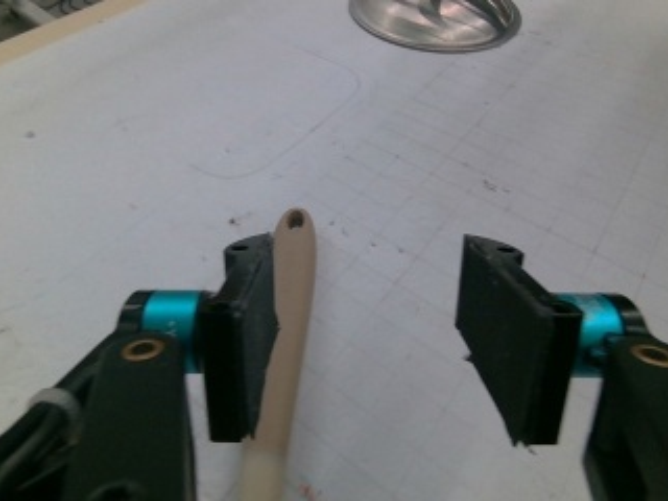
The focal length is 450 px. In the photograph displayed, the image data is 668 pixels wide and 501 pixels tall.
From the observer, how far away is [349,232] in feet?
0.781

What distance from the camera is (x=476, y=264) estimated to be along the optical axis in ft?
0.330

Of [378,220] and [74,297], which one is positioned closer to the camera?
[74,297]

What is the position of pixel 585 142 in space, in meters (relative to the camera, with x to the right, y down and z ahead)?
(0.160, -0.069, 0.291)

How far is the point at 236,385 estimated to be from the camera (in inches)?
2.97

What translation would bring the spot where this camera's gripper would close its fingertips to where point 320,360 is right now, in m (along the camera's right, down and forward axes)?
(-0.013, 0.039, 0.080)

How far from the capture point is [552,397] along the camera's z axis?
7.6 centimetres

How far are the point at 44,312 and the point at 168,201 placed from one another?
82mm

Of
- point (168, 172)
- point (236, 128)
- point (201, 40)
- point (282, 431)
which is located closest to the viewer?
point (282, 431)

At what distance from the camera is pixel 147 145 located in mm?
276

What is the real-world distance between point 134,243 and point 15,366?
2.95 inches

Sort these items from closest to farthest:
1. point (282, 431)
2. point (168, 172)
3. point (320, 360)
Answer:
point (282, 431) → point (320, 360) → point (168, 172)

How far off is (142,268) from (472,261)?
0.558 feet

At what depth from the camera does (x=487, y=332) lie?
0.094m

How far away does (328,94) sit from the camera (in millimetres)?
313

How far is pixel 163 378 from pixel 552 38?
0.421 meters

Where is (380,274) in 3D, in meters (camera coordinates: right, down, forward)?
(0.023, 0.012, 0.222)

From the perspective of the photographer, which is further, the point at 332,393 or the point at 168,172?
the point at 168,172

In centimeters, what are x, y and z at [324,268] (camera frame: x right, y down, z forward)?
(-0.5, 0.9, 22.3)

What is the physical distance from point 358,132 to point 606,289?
165 millimetres

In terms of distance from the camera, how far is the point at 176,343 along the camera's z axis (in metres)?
0.069

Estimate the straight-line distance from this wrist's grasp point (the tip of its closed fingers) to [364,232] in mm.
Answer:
126

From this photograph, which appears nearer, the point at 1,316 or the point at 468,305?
the point at 468,305

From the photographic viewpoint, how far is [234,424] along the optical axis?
0.077 m

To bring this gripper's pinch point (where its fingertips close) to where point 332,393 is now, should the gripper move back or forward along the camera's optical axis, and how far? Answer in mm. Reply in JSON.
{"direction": "forward", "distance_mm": 71}

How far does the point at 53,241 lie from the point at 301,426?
0.159 meters

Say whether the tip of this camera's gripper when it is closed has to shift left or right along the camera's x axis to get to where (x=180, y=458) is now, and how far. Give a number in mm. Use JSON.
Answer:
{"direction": "left", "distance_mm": 24}
